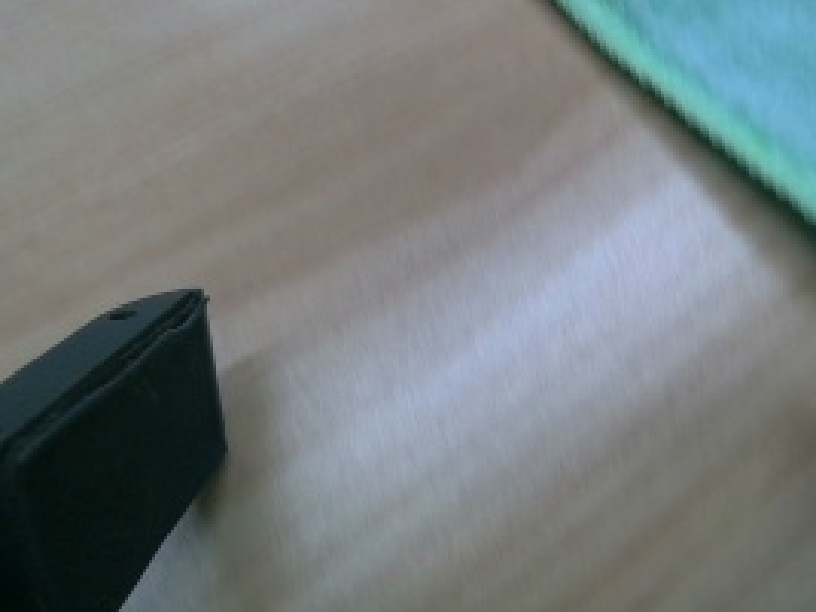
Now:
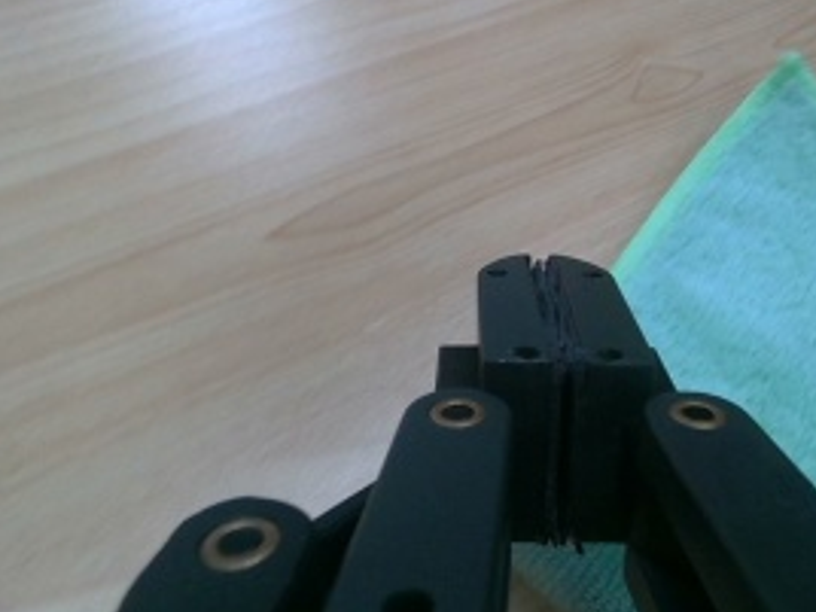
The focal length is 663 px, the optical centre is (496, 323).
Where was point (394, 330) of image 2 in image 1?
out of view
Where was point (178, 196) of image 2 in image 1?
out of view
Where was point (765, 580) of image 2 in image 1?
on the gripper
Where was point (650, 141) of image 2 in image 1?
out of view
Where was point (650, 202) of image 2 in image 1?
out of view
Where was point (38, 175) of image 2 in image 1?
out of view
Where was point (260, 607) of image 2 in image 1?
on the gripper
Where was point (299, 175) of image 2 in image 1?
out of view
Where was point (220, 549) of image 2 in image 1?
on the gripper
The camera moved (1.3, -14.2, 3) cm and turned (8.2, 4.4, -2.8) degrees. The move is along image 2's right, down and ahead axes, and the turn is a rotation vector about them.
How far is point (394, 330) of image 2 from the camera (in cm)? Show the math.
Match in image 1: out of view, so can't triangulate
Estimated depth ≈ 16.4 cm
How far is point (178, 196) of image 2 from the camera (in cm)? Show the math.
Match in image 1: out of view, so can't triangulate
Estimated depth ≈ 17.6 cm
